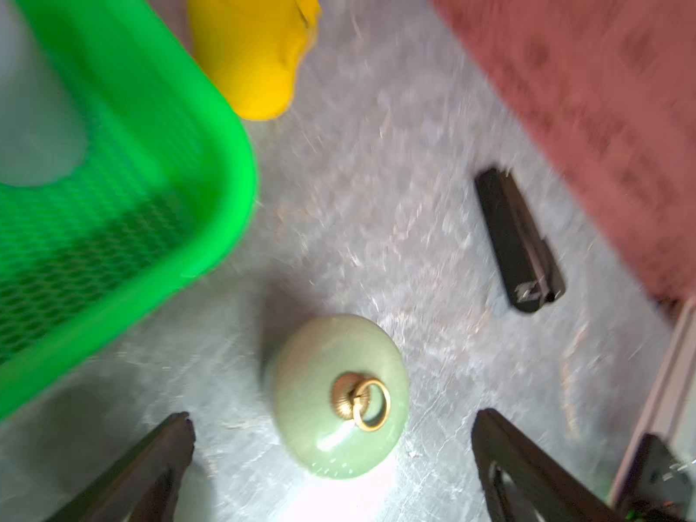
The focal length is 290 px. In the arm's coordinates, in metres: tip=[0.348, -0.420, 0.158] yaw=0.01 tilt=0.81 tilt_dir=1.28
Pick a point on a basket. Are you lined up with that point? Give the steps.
Basket: at (58, 259)
Going straight down, the gripper lands at: (297, 400)
Gap right in the image ≈ -0.154 m
Gap up in the image ≈ 0.082 m
Image right, in the arm's axes = (cos(yaw), sin(yaw)) = (cos(0.01), sin(0.01)) = (1.000, 0.010)
Image up, in the arm's axes = (-sin(yaw), cos(yaw)) = (-0.010, 1.000)
Move = gap right * image right + gap up * image up = -0.154 * (1.000, 0.010) + 0.082 * (-0.010, 1.000) = (-0.155, 0.080) m
Goal = tip + move = (0.348, -0.420) + (-0.155, 0.080) = (0.193, -0.340) m
Distance to move = sqrt((-0.155)^2 + 0.080^2) = 0.174 m
Lined up (within 0.02 m)? 0.174 >= 0.02, so no
